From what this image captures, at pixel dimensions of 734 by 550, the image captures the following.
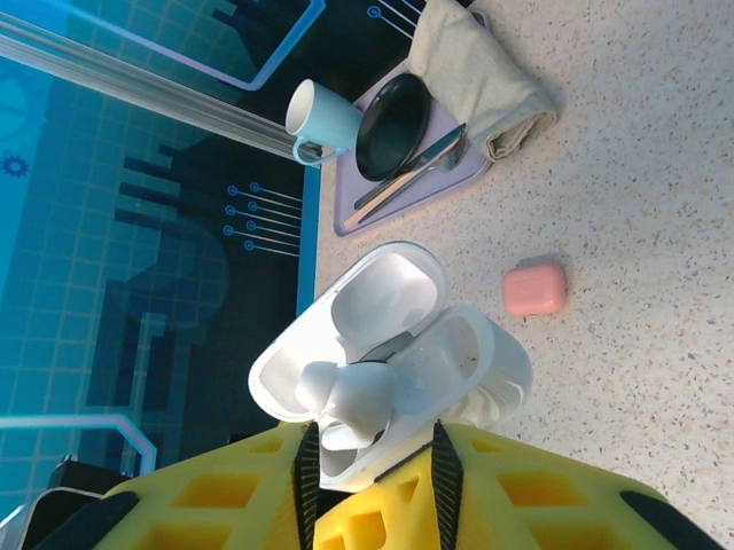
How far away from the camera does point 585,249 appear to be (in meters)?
0.38

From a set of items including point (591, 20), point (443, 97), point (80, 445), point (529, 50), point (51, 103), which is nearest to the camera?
point (591, 20)

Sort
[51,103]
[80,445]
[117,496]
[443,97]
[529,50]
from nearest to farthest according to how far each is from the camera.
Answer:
[117,496] → [529,50] → [443,97] → [80,445] → [51,103]

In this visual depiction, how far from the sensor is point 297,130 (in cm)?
67.9

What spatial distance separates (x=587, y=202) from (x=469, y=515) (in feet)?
1.26

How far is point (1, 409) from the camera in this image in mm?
541

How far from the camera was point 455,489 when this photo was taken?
0.07 meters

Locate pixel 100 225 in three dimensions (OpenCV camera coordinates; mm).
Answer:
(-389, -79, 646)

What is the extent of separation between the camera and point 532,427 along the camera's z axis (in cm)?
39.2

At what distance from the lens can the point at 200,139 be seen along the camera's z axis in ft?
2.50

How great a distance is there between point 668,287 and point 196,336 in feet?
2.02

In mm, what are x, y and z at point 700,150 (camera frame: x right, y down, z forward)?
(242, -94, 325)

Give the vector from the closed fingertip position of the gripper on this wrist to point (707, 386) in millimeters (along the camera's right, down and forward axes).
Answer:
(225, 37, 204)

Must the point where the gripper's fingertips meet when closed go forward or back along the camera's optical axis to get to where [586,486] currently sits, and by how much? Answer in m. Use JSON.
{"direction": "back", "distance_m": 0.030}

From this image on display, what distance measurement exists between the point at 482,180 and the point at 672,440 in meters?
0.30

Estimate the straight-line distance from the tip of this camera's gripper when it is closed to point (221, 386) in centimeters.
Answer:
66.6

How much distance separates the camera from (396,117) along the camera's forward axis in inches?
24.40

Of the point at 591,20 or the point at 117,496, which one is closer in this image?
the point at 117,496

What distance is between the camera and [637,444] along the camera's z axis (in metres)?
0.32

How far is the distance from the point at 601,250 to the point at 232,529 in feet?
1.26

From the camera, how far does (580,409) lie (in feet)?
1.19

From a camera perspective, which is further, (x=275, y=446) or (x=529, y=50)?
(x=529, y=50)

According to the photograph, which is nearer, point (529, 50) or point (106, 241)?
point (529, 50)

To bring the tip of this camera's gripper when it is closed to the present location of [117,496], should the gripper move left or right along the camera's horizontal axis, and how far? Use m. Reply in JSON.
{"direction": "left", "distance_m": 0.037}

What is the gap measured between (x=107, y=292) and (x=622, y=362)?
639 mm

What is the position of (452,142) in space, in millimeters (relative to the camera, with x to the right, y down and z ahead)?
(98, -160, 522)

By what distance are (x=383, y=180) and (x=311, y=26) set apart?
232mm
